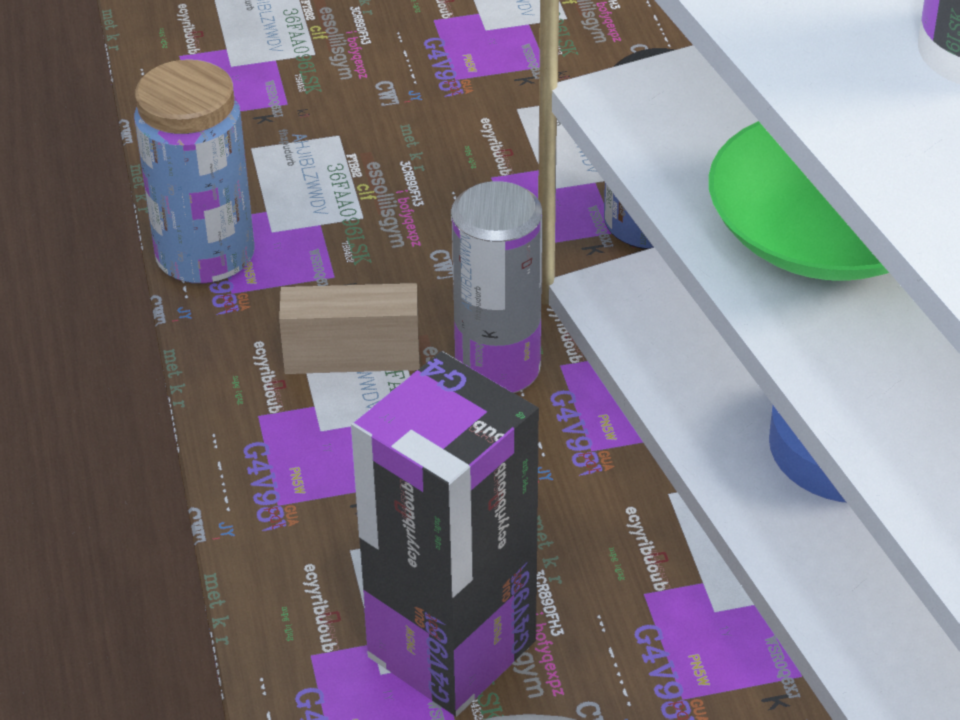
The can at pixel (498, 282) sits 1.29 metres from the camera.
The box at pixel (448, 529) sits 1.08 metres from the camera.
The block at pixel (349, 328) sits 1.35 metres from the camera.
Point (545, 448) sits 1.33 metres from the camera.
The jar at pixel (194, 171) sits 1.37 metres from the camera.
